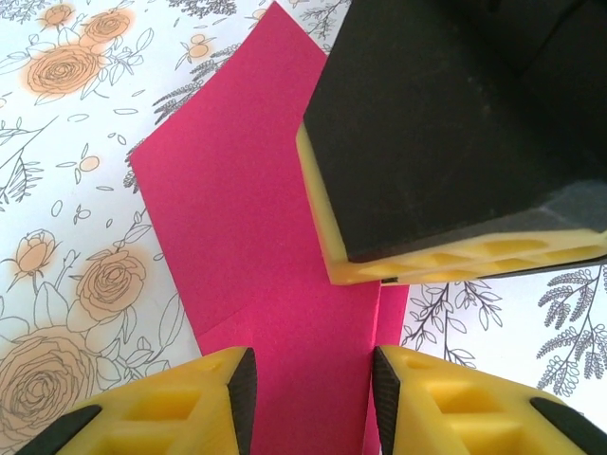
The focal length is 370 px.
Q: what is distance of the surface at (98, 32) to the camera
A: 22.4 cm
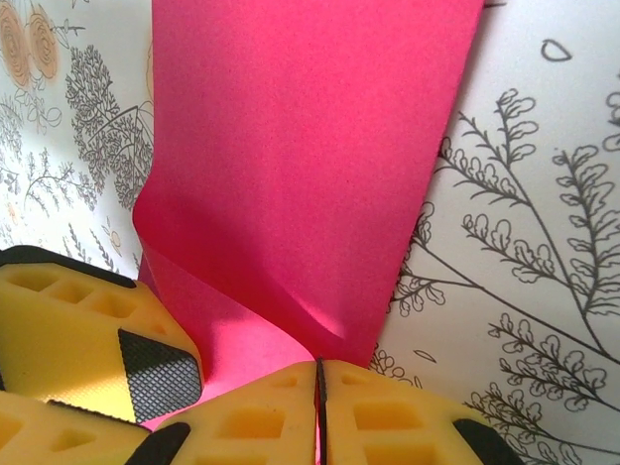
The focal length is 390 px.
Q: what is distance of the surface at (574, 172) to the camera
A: 5.7 cm
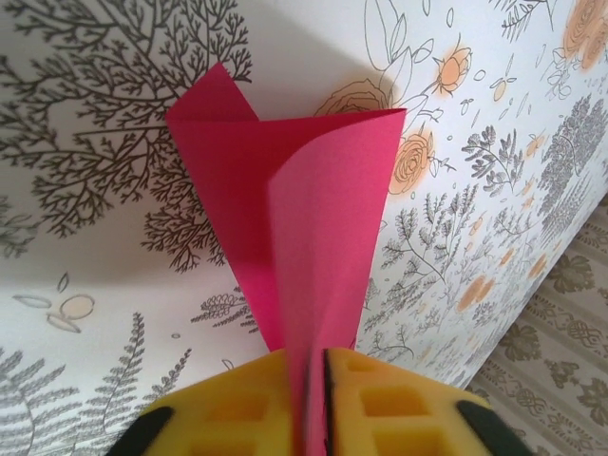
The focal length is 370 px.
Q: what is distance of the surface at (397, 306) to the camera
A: 22.7 cm
